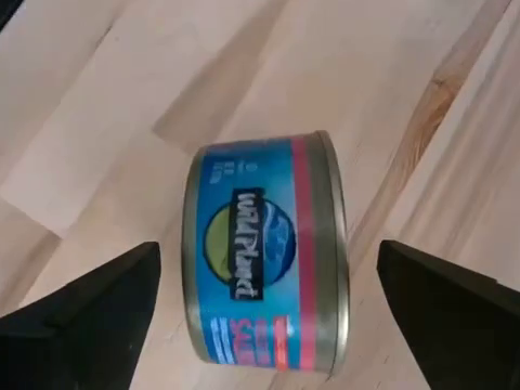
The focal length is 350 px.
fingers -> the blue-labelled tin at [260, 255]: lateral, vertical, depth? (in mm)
5 mm to the left, 8 mm up, 13 mm back
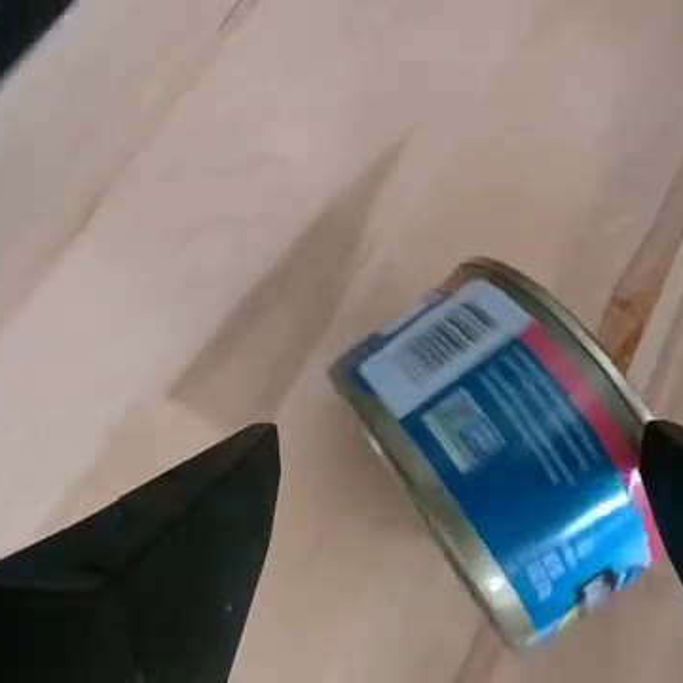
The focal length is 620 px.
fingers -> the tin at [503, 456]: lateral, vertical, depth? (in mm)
6 mm to the right, 2 mm down, 0 mm forward
